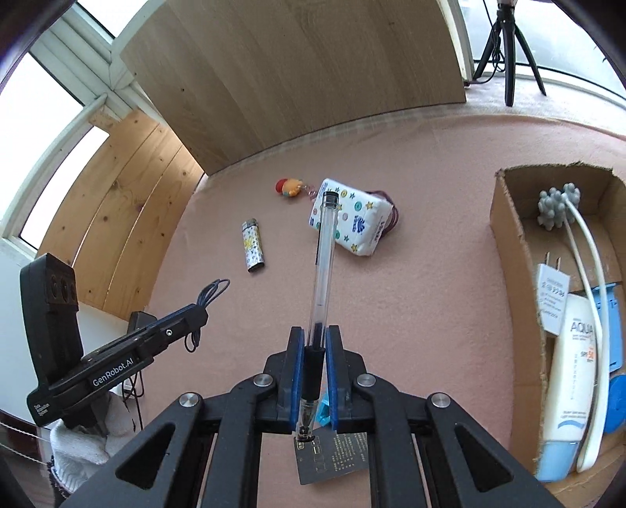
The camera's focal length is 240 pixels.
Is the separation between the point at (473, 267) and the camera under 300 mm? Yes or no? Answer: yes
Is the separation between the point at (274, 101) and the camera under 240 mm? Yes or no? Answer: no
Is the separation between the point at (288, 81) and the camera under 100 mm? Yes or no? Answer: no
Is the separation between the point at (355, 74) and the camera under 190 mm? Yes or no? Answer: no
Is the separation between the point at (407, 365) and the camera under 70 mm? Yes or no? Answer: no
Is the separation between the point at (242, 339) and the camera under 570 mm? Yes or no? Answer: yes
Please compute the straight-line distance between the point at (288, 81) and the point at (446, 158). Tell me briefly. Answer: Estimated: 274 mm.
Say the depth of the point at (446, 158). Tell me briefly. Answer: Somewhere near 233 mm.
